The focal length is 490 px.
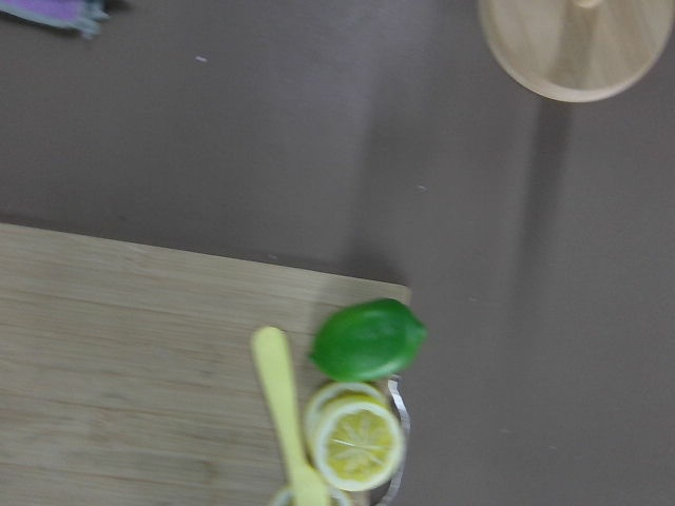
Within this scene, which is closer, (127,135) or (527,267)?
(127,135)

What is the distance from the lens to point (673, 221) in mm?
371

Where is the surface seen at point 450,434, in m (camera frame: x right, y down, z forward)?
(0.082, 0.134, 0.354)

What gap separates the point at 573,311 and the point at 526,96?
0.164 meters

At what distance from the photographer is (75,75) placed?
332mm

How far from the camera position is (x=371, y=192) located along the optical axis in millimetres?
350

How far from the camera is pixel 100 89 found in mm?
334

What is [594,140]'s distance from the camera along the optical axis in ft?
1.199

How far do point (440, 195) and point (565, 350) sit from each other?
14.9 cm

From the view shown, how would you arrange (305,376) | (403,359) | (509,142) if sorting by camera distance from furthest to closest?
(509,142) > (305,376) > (403,359)

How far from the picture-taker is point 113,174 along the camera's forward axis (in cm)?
33.4

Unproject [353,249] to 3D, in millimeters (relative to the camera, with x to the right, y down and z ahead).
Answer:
(12, -1, 348)

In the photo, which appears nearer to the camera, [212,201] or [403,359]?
[403,359]

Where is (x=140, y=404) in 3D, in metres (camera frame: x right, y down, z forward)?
(-0.129, 0.100, 0.318)

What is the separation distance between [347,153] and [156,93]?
5.46 inches

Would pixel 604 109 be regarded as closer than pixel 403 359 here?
No

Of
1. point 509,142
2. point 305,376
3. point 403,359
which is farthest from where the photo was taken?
point 509,142

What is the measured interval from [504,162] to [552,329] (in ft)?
0.422

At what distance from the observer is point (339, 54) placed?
34.8cm

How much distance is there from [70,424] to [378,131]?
11.22 inches

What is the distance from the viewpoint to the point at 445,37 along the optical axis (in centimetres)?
35.6

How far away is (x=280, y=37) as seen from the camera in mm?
345

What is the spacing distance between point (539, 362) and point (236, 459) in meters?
0.227
